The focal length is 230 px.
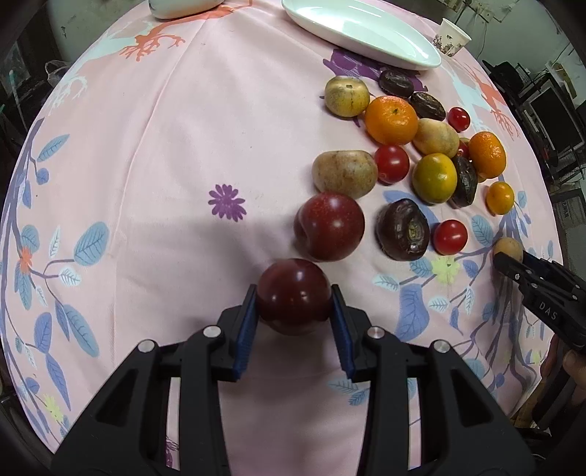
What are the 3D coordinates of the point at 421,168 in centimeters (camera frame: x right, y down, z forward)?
(9.9, -5.0, 14.9)

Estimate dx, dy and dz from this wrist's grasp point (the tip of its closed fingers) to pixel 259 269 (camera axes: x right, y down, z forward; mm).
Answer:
(-20, -13, 1)

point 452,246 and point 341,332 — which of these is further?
point 452,246

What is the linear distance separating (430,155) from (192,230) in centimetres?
18.2

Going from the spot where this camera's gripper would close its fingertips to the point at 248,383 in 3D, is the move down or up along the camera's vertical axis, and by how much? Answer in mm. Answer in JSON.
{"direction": "down", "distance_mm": 56}

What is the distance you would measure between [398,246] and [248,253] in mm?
95

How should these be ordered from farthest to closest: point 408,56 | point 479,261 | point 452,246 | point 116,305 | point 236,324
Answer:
point 408,56, point 479,261, point 452,246, point 116,305, point 236,324

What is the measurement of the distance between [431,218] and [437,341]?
12.9cm

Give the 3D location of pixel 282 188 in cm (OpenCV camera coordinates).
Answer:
(-0.7, -2.9, 14.8)

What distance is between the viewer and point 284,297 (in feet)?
0.311

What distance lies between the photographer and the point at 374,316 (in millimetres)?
128

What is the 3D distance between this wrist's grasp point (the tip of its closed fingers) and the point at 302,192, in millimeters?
65

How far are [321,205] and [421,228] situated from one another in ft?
0.260

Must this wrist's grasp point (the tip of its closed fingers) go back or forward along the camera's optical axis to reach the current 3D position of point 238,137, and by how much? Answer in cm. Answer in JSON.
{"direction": "forward", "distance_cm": 2.2}

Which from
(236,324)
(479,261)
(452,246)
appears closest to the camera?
(236,324)

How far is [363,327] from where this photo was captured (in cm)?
8.0

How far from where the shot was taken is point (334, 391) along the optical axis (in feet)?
0.385

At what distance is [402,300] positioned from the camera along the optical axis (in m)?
0.134

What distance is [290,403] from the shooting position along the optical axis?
11.2 cm

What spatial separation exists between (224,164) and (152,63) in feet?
0.578

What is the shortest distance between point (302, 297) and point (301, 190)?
7.9 cm

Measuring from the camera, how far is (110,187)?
0.404 feet

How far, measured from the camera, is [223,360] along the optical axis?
64 millimetres

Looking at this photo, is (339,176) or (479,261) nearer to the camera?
(339,176)

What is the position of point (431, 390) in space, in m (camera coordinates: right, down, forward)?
(0.045, 0.051, 0.049)

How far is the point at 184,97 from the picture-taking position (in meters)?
0.153
